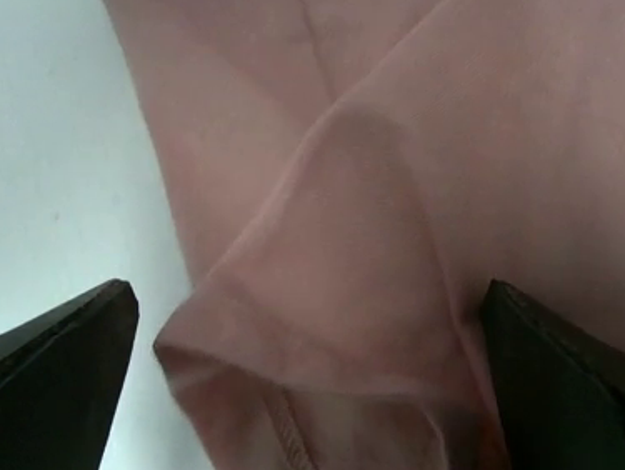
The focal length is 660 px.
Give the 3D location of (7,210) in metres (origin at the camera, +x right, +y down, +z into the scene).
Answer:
(-0.100, -0.008, 0.217)

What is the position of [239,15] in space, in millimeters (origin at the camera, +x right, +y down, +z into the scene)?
(-20, -59, 175)

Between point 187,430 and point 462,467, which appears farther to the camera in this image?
point 187,430

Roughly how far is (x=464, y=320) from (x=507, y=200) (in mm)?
29

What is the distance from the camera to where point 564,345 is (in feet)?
0.34

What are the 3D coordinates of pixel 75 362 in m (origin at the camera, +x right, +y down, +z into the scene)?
(-0.042, 0.022, 0.116)

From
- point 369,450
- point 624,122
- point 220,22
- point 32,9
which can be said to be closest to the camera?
point 624,122

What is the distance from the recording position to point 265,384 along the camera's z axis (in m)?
0.17

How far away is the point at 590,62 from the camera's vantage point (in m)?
0.14

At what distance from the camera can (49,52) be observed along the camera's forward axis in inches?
8.18

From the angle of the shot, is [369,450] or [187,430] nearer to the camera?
[369,450]

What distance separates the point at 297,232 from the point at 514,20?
0.232 feet

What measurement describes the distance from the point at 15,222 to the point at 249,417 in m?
0.11

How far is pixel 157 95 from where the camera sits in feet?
0.62

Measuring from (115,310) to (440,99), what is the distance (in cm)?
8.5

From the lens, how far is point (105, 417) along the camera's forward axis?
133mm

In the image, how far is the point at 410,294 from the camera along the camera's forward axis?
15.0 centimetres

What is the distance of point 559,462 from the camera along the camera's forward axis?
0.10 metres

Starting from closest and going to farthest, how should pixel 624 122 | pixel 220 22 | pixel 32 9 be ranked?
pixel 624 122
pixel 220 22
pixel 32 9

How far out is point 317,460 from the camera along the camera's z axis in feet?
0.52

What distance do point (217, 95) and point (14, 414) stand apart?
0.348 feet

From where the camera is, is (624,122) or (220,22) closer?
(624,122)

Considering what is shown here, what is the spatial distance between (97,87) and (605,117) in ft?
0.47
